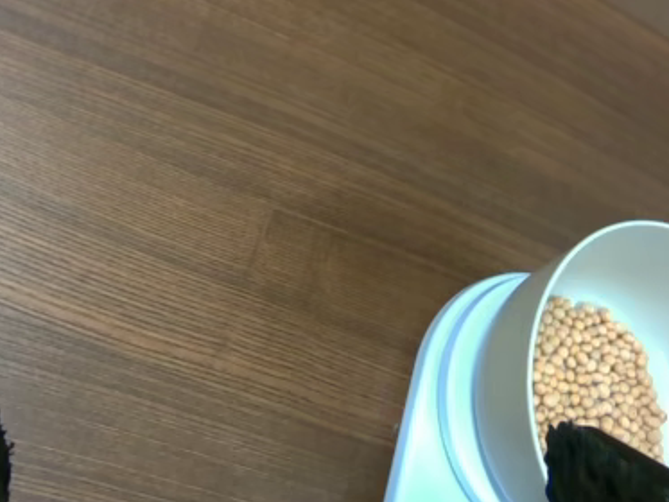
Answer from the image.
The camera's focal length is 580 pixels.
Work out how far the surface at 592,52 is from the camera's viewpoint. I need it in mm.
Approximately 465 millimetres
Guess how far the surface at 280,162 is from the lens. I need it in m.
Approximately 0.33 metres
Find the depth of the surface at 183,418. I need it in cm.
Approximately 28 centimetres
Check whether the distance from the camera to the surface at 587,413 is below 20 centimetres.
No
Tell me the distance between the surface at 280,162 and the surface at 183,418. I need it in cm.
Approximately 15 centimetres
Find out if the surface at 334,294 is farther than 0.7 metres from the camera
No
